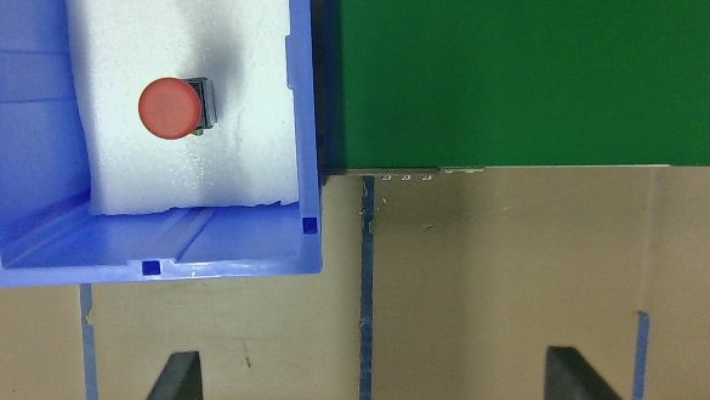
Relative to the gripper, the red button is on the left.
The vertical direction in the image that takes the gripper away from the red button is down.
